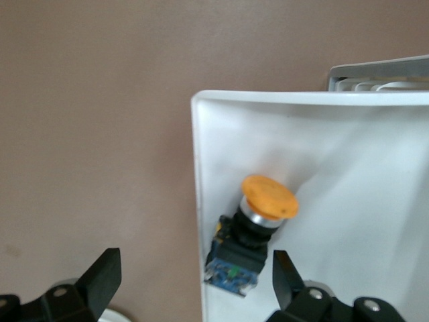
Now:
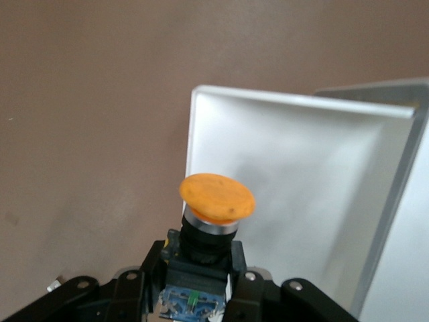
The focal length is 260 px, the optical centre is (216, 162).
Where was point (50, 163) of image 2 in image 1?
[42, 188]
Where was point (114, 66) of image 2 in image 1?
[94, 70]
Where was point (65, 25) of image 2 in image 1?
[28, 29]
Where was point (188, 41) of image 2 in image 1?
[175, 28]
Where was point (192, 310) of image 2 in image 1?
moved
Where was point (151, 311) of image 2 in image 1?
on the gripper
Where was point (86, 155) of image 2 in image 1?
[80, 174]
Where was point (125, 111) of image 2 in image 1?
[114, 120]
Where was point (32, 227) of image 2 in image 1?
[36, 257]
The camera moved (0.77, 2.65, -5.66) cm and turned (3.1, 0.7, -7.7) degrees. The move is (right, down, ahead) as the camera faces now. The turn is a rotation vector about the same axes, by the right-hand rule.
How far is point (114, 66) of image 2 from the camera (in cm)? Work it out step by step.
Same point in image 1: (94, 70)
Lens distortion: small
Without the rotation = (94, 70) rotated by (-3.1, -0.7, 7.7) degrees = (105, 70)
Shift in x = 105 - 114 = -9 px, too small to triangulate
Depth ≈ 43.8 cm
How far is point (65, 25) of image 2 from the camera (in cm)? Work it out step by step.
Same point in image 1: (28, 29)
Lens distortion: small
Without the rotation = (28, 29) rotated by (-3.1, -0.7, 7.7) degrees = (47, 22)
Shift in x = 47 - 65 = -18 px
Pixels from centre = 47 - 216 = -169 px
Depth = (focal length · move right - pixels from centre · move ahead) / shift = (260 · 0.77 - (-169) · (-5.66)) / (-18) = (200.2 - 956.54) / (-18) = -756.34 / (-18) = 42.0 cm
